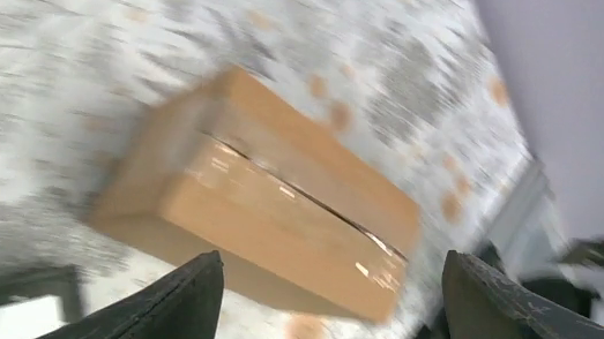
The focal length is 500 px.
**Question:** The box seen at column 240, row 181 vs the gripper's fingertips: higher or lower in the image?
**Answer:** In the image, the box seen at column 240, row 181 appears higher than the gripper's fingertips.

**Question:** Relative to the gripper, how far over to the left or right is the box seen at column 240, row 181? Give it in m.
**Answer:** Should be 0.052 m to the left.

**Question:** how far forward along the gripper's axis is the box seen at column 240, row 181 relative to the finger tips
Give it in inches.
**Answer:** That'd be 3.7 in.

